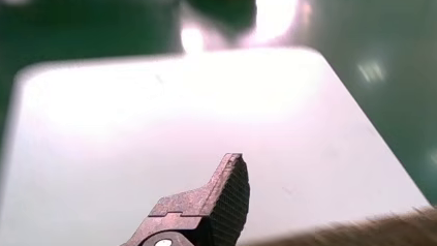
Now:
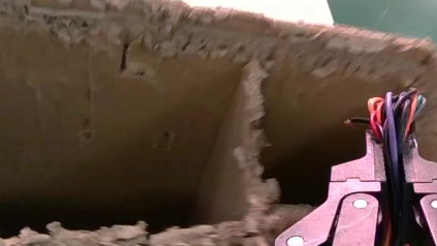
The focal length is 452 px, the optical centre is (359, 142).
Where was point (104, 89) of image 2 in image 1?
out of view
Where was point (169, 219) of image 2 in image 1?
out of view
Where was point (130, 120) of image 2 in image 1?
out of view
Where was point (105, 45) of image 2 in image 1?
out of view
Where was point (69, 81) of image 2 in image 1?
out of view
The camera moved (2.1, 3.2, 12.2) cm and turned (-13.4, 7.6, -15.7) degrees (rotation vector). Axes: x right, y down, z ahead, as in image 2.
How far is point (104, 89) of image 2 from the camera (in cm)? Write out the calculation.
In image 1: out of view, so can't triangulate
Depth ≈ 19.3 cm
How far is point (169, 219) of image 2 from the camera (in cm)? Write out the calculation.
In image 1: out of view, so can't triangulate
Depth ≈ 29.5 cm
